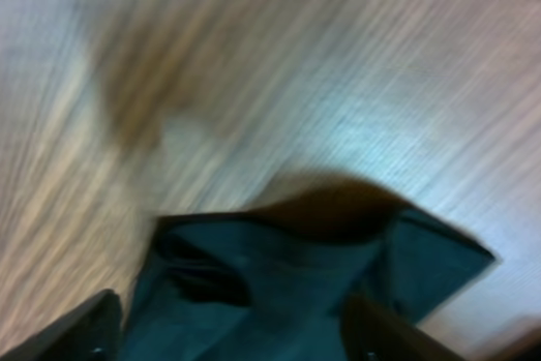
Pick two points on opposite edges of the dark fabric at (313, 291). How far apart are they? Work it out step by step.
Real size ≈ 19.7 cm
Edges: (133, 298), (459, 287)
Size in the image = √((459 - 133)² + (298 - 287)²) = 326 px
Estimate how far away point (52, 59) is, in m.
0.13
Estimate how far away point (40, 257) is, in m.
0.17
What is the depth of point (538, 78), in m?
0.15
